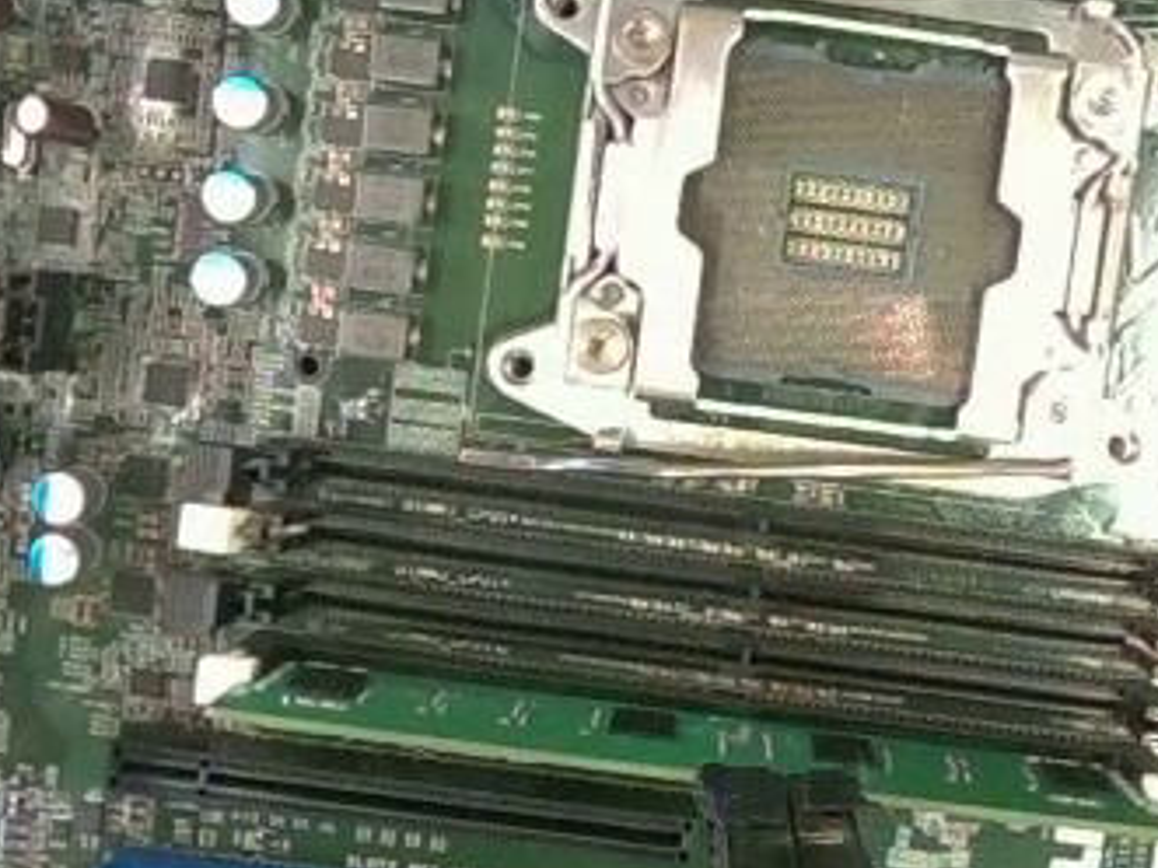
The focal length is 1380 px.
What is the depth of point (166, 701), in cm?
21.6
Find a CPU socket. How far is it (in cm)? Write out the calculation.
Location: (851, 211)
Edge pixels: (576, 185), (1126, 240)
Apparent size = sqrt((1126 - 576)^2 + (240 - 185)^2) = 553 px
Real size: about 8.3 cm
Depth = focal length * real size / apparent size = 1380 * 8.3 / 553 = 20.7 cm
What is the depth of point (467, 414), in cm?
21.3
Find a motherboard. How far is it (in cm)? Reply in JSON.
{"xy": [704, 180], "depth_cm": 20.8}
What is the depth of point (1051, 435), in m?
0.209
